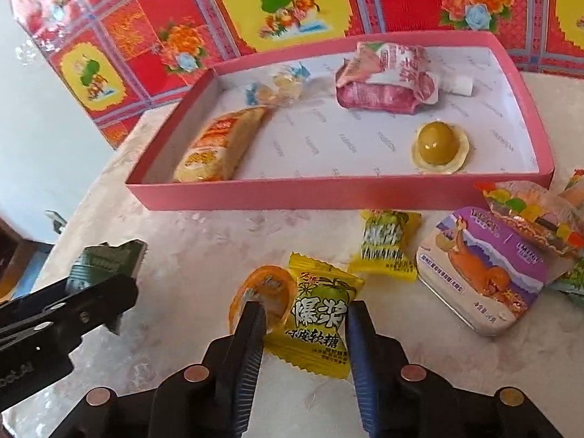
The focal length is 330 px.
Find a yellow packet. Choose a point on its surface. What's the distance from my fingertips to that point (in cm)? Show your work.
Where the fingertips would meet: pixel (310, 316), depth ≈ 12.9 cm
Yellow packet: pixel (307, 341), depth ≈ 11.6 cm
Ahead = object depth - fingertip depth = 11.6 - 12.9 = -1.3 cm
Right of the fingertips ≈ -0.1 cm
Down from the fingertips ≈ 0.6 cm
Straight-line distance = sqrt(ahead^2 + right^2 + down^2) = sqrt((-1.3)^2 + (-0.1)^2 + 0.6^2) = 1.4 cm
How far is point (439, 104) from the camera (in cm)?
22.2
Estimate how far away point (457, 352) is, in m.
0.13
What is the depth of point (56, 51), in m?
0.31
